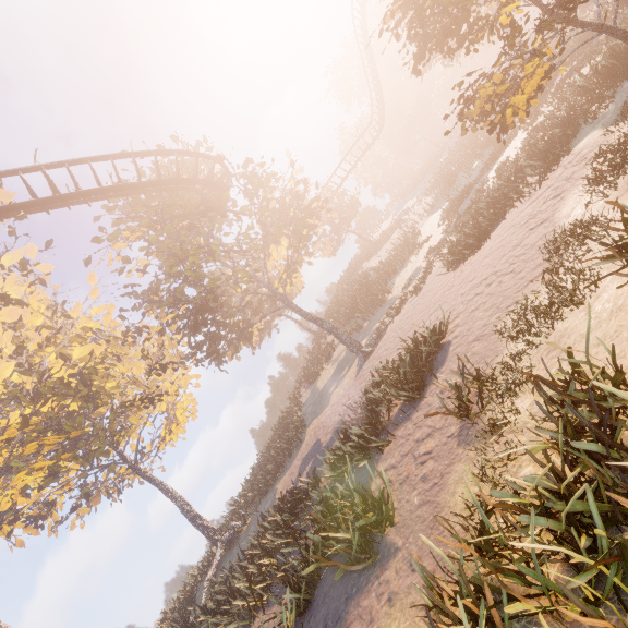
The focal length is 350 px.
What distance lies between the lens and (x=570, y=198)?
10.6m

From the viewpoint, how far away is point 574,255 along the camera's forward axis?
8.43 m

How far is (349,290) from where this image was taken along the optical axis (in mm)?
42749

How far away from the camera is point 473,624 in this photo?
3.64 metres

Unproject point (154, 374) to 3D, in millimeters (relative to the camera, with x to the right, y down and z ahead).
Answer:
(-10879, 4197, 24214)

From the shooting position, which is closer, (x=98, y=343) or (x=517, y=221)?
(x=517, y=221)

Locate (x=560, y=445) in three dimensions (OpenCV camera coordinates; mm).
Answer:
(2915, 1552, 3938)

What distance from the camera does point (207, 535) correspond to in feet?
73.1

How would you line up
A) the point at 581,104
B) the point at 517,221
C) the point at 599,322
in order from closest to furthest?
the point at 599,322, the point at 517,221, the point at 581,104

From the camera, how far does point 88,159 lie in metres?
16.7

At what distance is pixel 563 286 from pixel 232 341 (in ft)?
62.4

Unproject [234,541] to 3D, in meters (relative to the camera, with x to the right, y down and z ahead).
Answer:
(-4.88, 14.20, 21.40)

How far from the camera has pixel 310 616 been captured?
7.72 m

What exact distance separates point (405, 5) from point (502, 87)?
3236mm

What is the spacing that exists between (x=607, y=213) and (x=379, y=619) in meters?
9.99

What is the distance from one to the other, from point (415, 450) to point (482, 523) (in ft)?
11.7

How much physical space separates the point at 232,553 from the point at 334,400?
10.6 m

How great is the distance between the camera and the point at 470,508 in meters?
5.51

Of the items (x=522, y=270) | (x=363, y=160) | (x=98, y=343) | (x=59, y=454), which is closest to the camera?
(x=522, y=270)

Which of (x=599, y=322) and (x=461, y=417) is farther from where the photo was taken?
(x=461, y=417)

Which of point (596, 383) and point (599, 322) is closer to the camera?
point (596, 383)

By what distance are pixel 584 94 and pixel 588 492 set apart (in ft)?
58.6

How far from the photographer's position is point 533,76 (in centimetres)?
792
